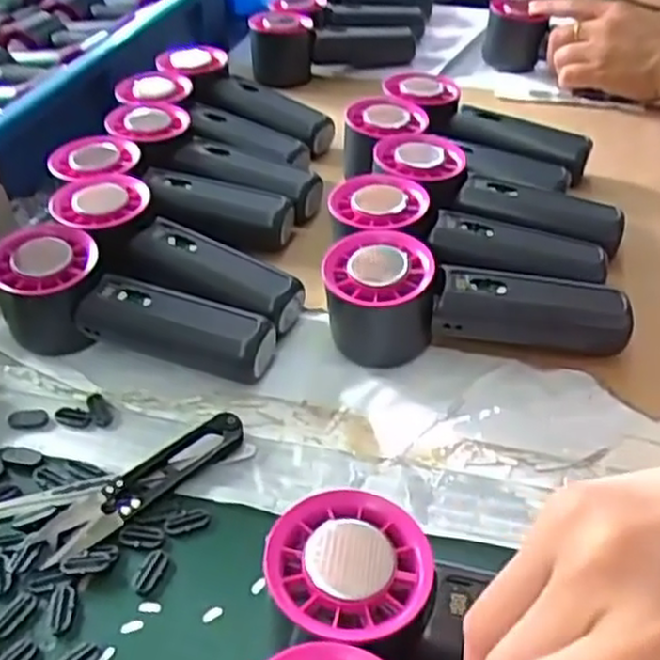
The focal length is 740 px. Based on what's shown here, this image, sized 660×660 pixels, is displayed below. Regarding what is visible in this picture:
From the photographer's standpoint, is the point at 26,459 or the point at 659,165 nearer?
the point at 26,459

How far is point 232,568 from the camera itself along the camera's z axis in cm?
31.6

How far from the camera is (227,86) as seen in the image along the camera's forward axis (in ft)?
1.913

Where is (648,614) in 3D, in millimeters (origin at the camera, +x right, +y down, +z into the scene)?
(68, 60, 156)

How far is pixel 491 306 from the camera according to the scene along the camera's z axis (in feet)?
1.236

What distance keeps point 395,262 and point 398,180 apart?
8.3 centimetres

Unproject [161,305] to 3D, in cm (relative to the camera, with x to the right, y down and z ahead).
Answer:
(-9.0, -1.3, 39.6)

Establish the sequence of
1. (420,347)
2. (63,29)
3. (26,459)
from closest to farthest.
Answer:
1. (26,459)
2. (420,347)
3. (63,29)

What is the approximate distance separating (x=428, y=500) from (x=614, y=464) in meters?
0.090

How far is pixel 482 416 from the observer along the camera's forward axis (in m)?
0.371

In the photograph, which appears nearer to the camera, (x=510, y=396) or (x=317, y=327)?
(x=510, y=396)

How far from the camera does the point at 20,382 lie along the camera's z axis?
0.405 m

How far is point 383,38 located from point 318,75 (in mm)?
74

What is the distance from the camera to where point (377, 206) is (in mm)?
417

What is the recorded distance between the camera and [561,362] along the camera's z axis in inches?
15.38

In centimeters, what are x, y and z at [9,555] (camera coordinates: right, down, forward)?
(-13.8, 9.7, 32.2)

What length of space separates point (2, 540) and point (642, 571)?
27.4cm

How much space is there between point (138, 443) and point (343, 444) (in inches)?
4.03

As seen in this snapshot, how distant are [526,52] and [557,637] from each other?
0.651m

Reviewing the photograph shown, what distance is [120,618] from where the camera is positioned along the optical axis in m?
0.302

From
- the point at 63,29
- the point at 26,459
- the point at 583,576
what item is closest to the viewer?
the point at 583,576

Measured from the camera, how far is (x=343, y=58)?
0.692 meters

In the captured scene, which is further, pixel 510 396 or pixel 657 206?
pixel 657 206
